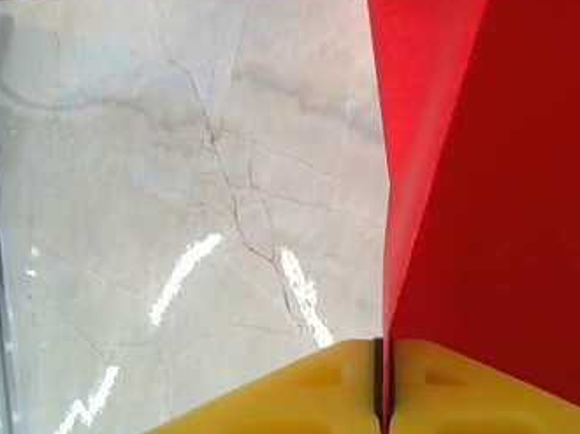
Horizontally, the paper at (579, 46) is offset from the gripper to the right.
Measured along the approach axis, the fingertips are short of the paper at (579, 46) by 2.4 centimeters.
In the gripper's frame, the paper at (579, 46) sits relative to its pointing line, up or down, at 3.9 centimeters up.
